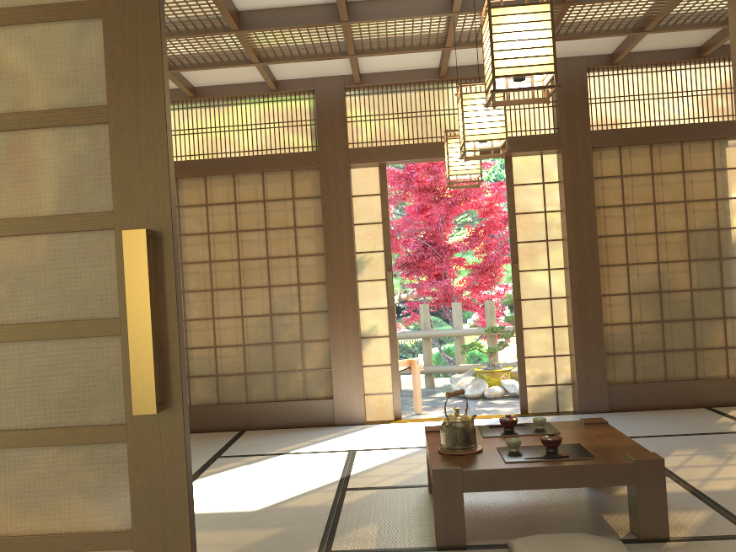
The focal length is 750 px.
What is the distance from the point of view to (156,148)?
1246 millimetres

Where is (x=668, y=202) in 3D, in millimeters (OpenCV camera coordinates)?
(2528, -618, 6363)

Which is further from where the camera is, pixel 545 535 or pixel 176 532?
pixel 545 535

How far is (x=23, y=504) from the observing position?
126 cm

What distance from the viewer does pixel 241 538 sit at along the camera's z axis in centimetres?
356

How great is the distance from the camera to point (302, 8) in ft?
16.1

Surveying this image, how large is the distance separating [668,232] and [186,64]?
13.6 ft

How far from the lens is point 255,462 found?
516 cm

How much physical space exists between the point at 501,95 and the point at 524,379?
336cm

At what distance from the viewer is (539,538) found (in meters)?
3.11

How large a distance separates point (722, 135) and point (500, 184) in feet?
11.6

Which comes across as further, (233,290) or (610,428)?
(233,290)

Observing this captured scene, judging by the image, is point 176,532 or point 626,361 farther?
point 626,361

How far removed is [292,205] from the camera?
21.3ft

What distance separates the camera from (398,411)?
6.54m

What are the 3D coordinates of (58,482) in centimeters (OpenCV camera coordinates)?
(-53, 35, 126)

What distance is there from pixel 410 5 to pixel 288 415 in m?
3.48

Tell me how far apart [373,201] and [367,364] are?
4.70 feet

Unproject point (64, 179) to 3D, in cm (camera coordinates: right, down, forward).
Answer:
(-52, -16, 126)

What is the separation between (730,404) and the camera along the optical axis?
628 centimetres

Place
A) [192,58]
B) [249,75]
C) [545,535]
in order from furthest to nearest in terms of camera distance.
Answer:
1. [249,75]
2. [192,58]
3. [545,535]

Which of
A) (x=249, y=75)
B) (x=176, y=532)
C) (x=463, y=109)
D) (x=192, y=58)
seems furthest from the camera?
(x=249, y=75)

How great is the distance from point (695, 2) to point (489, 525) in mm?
3878
